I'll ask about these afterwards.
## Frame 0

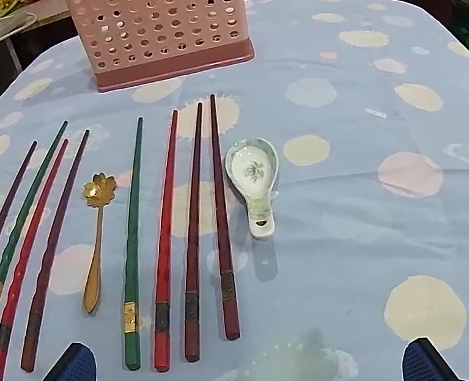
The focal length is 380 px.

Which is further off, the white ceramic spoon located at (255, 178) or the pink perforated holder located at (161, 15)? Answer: The pink perforated holder
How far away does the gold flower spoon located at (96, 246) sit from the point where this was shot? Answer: 251 mm
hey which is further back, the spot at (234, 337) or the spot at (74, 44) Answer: The spot at (74, 44)
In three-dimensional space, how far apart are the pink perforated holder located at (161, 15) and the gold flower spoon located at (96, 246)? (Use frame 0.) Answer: 250 mm
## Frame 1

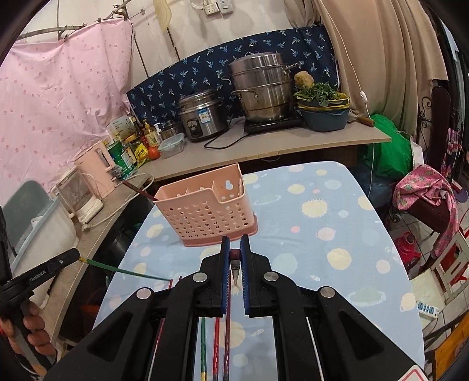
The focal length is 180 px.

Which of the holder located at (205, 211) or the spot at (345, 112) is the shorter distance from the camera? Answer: The holder located at (205, 211)
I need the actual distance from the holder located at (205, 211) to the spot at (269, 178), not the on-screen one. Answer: 270 mm
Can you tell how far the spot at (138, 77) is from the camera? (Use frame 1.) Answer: 1043 mm
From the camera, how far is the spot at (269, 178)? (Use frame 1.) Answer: 551 mm
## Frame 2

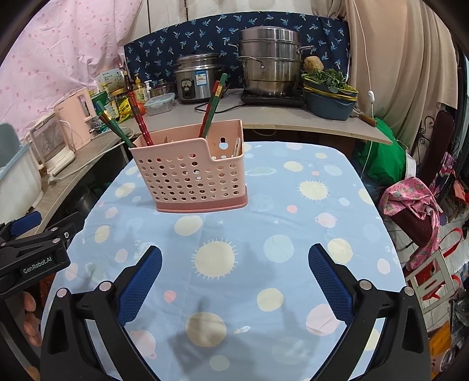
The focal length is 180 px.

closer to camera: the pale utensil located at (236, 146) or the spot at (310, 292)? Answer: The spot at (310, 292)
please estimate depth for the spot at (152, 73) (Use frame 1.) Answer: 1031 mm
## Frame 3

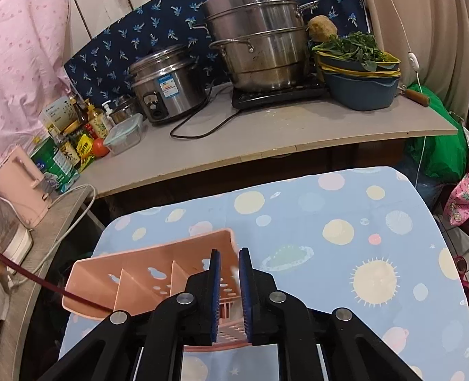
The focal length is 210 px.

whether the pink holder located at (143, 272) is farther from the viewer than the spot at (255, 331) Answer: Yes
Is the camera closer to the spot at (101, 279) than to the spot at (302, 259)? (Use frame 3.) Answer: Yes
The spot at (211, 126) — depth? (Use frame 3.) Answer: 591 mm
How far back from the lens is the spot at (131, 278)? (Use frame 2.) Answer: 69 mm
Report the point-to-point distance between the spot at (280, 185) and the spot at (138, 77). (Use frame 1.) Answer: 1381 mm
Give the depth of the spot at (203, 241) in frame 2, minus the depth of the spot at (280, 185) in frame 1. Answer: -219 mm
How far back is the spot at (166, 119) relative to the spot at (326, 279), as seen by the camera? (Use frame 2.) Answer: 601 mm
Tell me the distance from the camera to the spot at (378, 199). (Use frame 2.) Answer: 772 mm
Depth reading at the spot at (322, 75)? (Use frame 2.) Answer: 511 mm
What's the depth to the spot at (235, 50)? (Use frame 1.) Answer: 834 mm
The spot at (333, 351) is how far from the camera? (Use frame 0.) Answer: 174 mm
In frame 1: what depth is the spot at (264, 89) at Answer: 668 mm
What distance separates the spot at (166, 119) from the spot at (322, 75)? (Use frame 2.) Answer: 650 mm
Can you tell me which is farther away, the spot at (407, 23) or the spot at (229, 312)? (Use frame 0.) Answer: The spot at (407, 23)
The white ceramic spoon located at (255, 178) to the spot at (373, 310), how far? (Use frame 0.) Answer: 125 mm
